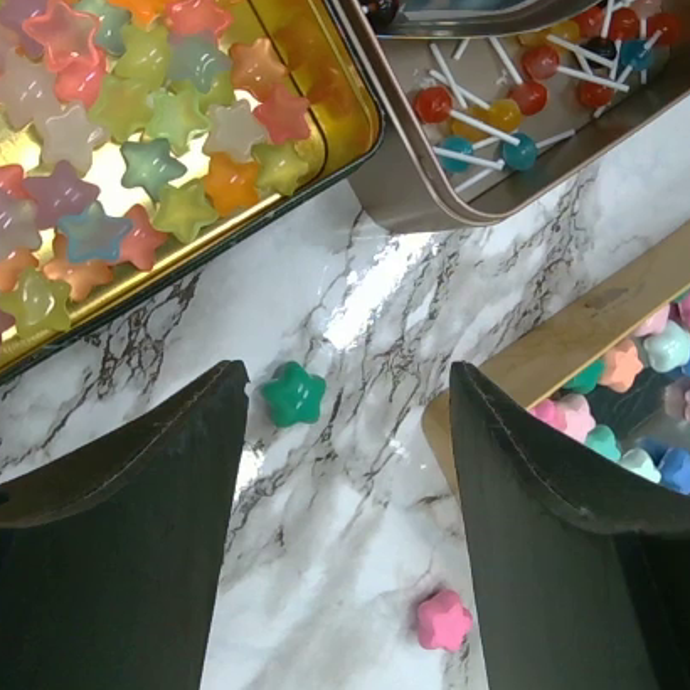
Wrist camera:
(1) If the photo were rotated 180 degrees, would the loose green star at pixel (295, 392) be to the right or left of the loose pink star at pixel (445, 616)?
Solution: Right
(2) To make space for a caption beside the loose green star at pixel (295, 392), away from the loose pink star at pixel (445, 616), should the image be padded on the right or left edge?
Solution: Left
